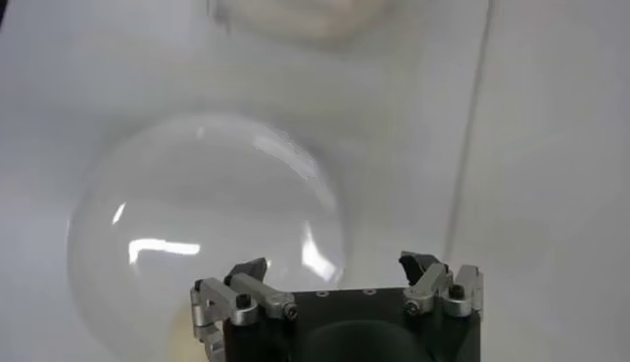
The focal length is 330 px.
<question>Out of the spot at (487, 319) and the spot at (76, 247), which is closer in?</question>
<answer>spot at (76, 247)</answer>
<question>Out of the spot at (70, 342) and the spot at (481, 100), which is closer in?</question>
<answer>spot at (70, 342)</answer>
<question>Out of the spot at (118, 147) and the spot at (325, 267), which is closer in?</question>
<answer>spot at (118, 147)</answer>
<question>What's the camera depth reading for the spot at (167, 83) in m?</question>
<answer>0.390</answer>
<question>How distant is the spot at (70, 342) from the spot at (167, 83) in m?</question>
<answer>0.319</answer>
